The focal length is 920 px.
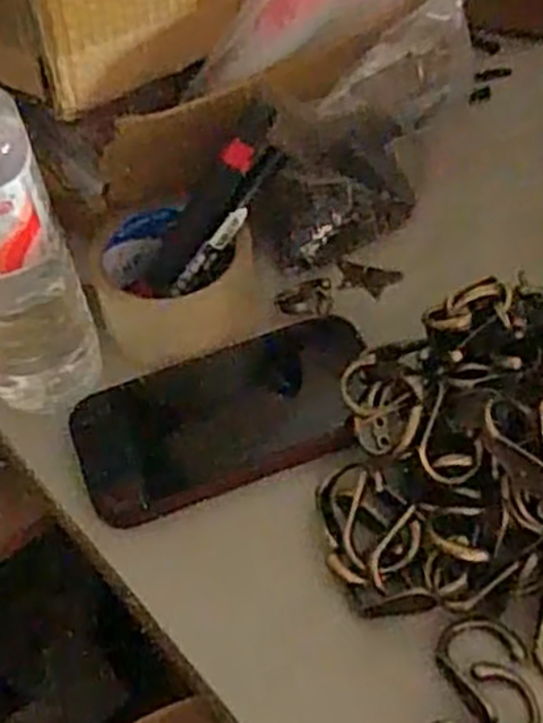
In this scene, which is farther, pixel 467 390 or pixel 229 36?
pixel 229 36

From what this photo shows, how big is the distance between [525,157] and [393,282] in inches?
6.18

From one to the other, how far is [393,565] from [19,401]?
0.215 m

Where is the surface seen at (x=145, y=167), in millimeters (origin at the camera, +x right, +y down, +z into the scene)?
(-69, -108, 504)

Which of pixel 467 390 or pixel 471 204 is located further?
pixel 471 204

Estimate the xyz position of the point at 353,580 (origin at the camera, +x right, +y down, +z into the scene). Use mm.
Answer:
(37, 98, 419)

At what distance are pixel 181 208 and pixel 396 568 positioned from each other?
237mm

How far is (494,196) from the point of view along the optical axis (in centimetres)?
59.6

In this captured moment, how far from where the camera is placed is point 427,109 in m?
0.520

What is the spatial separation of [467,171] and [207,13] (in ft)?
0.778

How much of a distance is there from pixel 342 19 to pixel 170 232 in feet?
0.506

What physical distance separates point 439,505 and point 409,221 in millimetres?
218

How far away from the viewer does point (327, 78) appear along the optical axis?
1.641 feet

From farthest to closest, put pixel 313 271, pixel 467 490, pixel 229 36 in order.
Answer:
1. pixel 313 271
2. pixel 229 36
3. pixel 467 490

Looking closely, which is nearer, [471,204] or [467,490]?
[467,490]

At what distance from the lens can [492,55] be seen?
686mm

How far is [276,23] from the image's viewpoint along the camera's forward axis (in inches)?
18.51

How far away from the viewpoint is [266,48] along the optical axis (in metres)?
0.480

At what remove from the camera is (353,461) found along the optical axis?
1.493 feet

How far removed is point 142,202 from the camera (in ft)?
1.704

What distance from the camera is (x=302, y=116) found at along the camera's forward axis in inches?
19.12

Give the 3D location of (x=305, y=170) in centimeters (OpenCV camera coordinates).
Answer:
(2.0, -11.0, 52.2)

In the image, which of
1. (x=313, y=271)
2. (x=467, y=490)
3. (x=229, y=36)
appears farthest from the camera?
(x=313, y=271)
